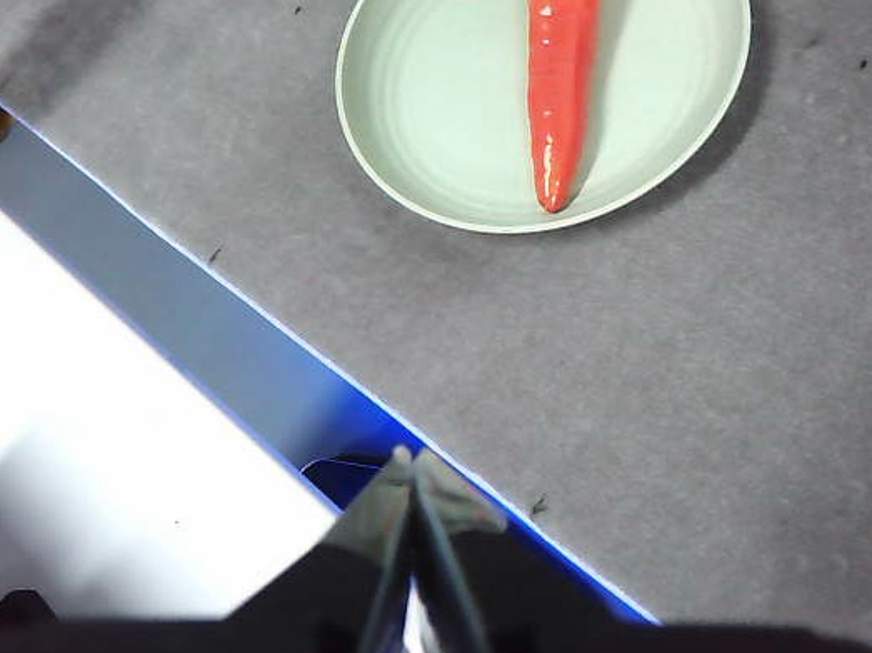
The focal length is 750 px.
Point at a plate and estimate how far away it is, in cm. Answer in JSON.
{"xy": [436, 89], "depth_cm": 40.0}
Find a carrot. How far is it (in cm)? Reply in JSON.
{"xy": [566, 55], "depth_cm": 34.9}
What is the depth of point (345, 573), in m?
0.089
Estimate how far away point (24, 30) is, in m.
0.508
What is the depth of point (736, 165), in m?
0.344
